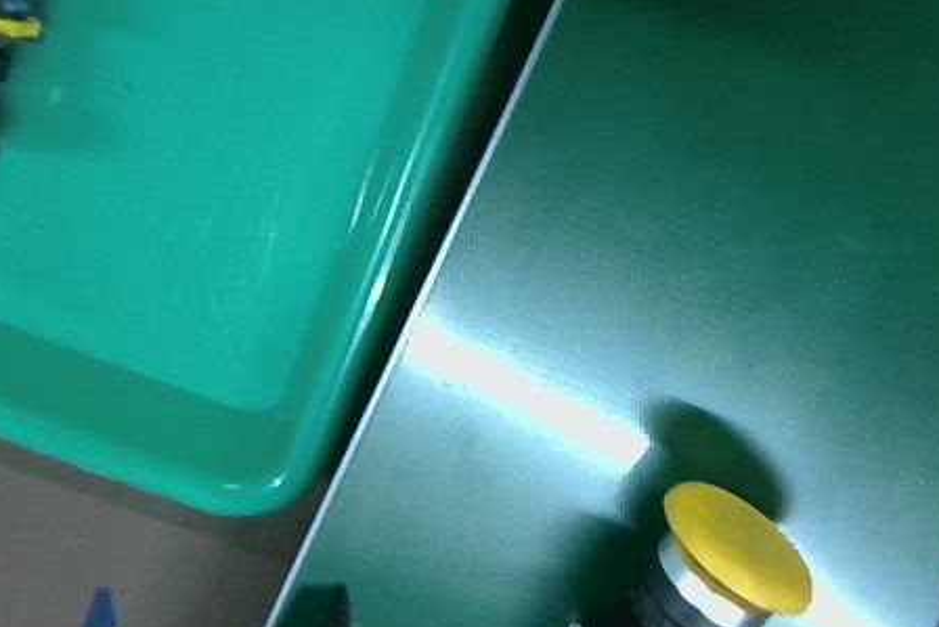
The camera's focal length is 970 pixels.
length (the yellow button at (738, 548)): 3.7 cm
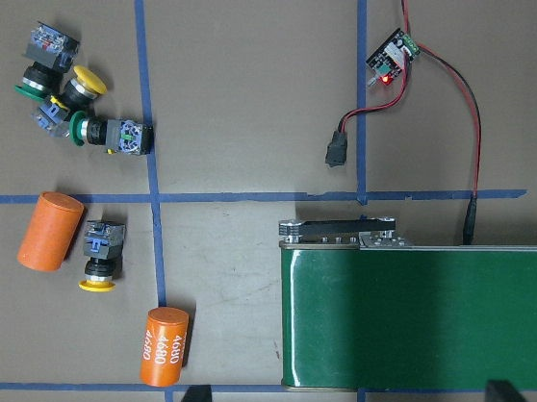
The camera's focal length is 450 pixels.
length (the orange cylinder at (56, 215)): 8.8 cm
